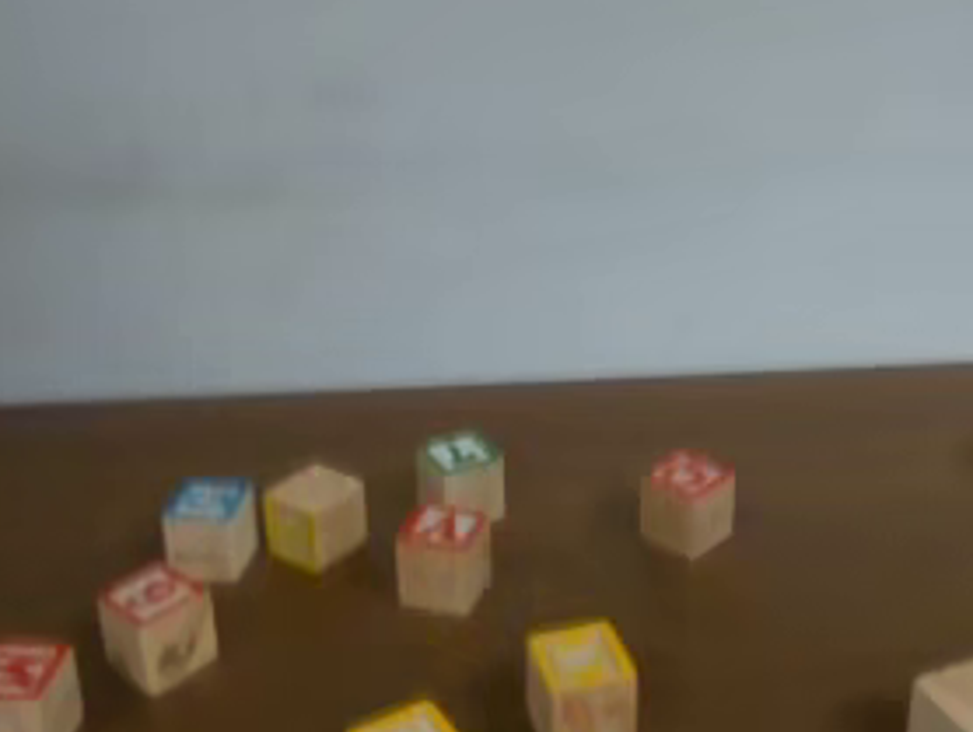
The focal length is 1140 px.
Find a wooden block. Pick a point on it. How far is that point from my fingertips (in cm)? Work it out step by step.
Where the fingertips would meet: pixel (531, 671), depth ≈ 9.5 cm
Wooden block: pixel (582, 681), depth ≈ 37.4 cm
Ahead = object depth - fingertip depth = 37.4 - 9.5 = 27.9 cm
Right of the fingertips ≈ 1.4 cm
Down from the fingertips ≈ 10.2 cm
Total distance = √(ahead² + right² + down²) = √(27.9² + 1.4² + 10.2²) = 29.7 cm
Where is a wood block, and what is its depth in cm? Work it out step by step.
Location: (316, 499)
Edge pixels: (316, 467), (316, 572)
Span in pixels = 572 - 467 = 105 px
Actual span ≈ 4.4 cm
Distance = focal length × actual span / span in pixels = 1140 × 4.4 / 105 = 47.8 cm
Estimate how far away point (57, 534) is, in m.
0.512
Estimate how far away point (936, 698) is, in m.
0.363
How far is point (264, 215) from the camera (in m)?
0.613
